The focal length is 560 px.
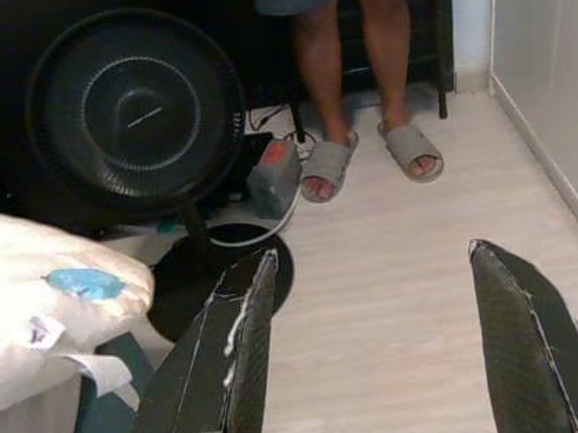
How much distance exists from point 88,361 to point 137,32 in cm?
52.3

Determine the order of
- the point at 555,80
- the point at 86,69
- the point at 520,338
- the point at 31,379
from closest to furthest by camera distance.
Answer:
1. the point at 520,338
2. the point at 31,379
3. the point at 86,69
4. the point at 555,80

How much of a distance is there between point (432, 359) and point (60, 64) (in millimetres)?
799

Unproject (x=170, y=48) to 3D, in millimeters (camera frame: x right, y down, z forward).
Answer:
(-195, -276, 927)

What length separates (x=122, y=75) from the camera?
3.008ft

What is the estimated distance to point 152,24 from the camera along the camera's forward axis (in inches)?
35.59

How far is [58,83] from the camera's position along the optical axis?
883mm

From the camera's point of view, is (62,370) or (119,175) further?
(119,175)

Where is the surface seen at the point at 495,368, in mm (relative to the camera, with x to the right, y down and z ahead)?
(36, 27, 98)

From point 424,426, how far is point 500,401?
3.026 ft

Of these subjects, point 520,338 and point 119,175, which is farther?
point 119,175

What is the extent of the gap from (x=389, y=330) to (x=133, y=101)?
627mm

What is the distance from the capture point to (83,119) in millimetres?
914

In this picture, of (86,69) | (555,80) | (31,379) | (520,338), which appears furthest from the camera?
(555,80)

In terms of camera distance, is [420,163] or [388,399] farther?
[420,163]

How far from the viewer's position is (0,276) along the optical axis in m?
0.690

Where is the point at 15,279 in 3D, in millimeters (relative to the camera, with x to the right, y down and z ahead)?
(-320, 73, 695)

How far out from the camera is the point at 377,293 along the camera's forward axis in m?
1.162

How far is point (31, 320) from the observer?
594 millimetres

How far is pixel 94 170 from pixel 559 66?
91.2 centimetres

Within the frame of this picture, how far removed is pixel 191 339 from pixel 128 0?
1.064 meters

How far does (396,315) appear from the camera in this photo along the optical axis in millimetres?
1112

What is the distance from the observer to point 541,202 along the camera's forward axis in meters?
1.234
